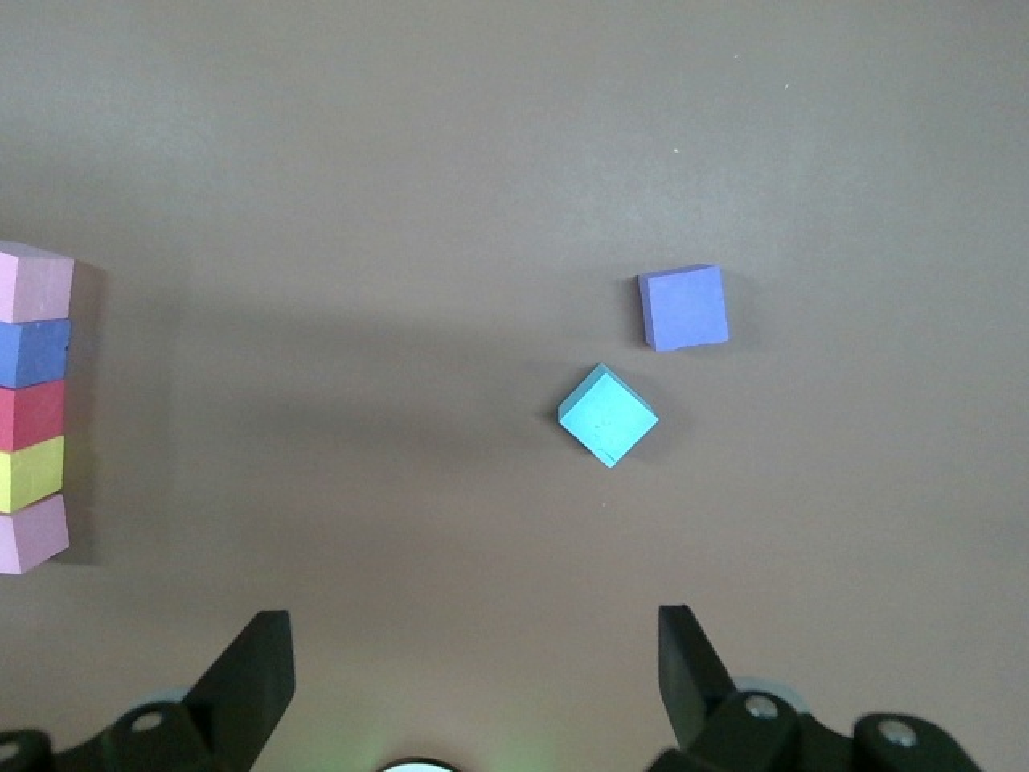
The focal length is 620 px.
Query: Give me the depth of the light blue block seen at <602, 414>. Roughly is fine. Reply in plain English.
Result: The camera is 0.52 m from the light blue block seen at <602, 414>.
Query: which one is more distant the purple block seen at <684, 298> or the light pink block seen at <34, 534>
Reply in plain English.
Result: The light pink block, by depth.
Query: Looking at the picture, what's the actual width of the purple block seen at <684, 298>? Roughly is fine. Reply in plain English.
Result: It's about 0.06 m across.
